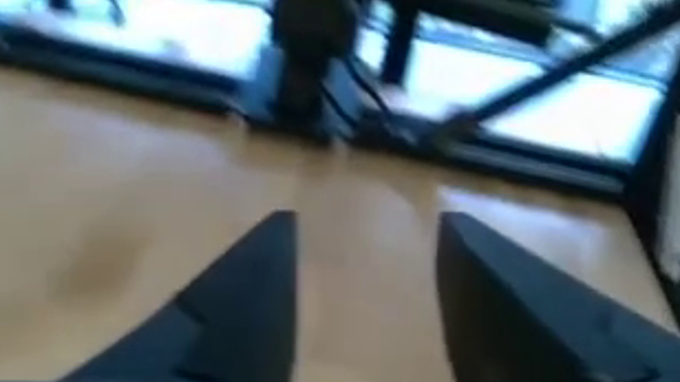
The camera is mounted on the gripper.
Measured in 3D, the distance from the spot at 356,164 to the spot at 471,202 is 11.8 cm.
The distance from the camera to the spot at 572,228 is 70.3 cm.
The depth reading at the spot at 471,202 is 70.4 cm.
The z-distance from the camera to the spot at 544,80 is 70.4 cm.
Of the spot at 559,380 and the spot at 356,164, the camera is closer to the spot at 559,380.
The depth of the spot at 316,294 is 54.4 cm.
